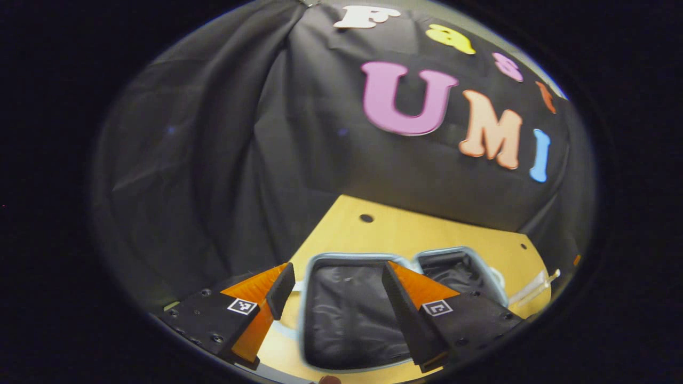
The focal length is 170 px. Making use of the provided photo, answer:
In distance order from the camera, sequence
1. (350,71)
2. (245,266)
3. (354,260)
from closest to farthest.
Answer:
(354,260)
(350,71)
(245,266)

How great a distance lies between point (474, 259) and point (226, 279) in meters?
1.000

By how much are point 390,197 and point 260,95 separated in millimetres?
735

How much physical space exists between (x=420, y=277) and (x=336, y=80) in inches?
26.30

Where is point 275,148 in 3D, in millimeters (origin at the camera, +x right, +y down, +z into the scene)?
(-277, -224, 657)

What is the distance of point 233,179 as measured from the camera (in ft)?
1.885

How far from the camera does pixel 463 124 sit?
438 mm

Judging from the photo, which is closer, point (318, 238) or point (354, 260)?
point (354, 260)

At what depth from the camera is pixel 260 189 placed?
2.358ft

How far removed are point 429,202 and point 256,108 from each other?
83.8 centimetres

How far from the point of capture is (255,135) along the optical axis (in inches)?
24.34

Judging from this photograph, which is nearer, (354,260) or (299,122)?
(354,260)

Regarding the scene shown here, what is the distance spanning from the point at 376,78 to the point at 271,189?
0.679 m

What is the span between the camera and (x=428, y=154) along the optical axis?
1.770ft

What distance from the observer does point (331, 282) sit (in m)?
0.295

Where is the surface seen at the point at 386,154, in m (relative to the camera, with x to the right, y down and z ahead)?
(0.163, -0.168, 0.595)

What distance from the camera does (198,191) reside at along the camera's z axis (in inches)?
17.37

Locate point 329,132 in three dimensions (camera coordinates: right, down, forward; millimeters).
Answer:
(-46, -275, 610)

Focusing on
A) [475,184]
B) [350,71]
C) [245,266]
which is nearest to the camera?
[350,71]

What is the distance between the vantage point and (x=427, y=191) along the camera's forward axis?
2.022 feet

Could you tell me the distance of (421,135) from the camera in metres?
0.511

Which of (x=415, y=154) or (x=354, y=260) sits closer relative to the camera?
(x=354, y=260)

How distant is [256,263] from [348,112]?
3.005ft
